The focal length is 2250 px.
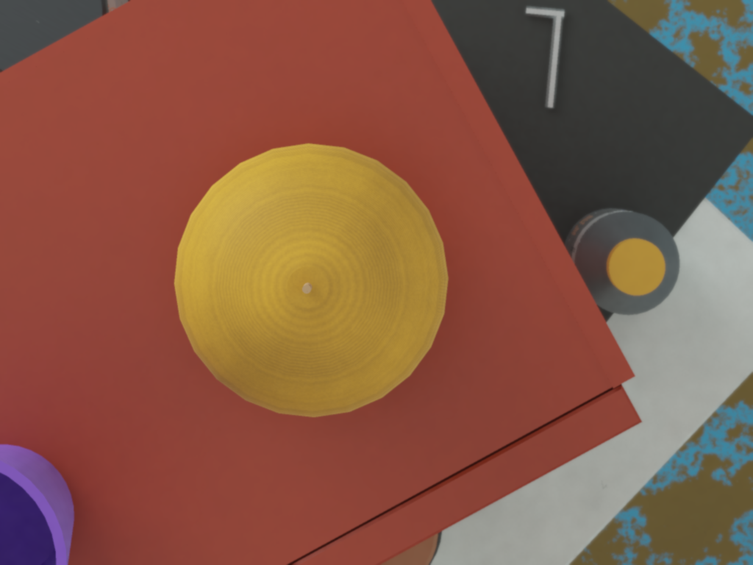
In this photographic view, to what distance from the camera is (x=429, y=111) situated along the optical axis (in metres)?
0.729

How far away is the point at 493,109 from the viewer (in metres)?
1.329

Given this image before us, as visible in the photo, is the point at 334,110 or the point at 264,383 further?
the point at 334,110

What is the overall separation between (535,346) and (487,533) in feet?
2.047

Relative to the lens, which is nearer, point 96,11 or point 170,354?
point 170,354

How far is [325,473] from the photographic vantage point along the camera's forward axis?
0.736 meters

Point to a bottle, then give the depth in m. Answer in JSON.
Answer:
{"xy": [624, 260], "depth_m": 1.197}

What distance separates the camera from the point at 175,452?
0.735m

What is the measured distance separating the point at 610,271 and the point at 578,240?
65mm

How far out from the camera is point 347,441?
2.412 ft

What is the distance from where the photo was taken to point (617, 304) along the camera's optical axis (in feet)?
4.037

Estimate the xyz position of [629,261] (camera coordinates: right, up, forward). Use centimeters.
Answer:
(13.5, 1.1, 119.7)

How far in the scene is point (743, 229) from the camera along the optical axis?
2069 millimetres

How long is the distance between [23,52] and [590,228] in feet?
1.067

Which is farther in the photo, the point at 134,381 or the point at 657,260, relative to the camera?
the point at 657,260

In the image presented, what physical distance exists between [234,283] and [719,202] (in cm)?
145.5

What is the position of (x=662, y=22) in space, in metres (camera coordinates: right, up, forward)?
(0.262, 0.238, 2.059)

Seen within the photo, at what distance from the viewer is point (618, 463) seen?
4.400ft
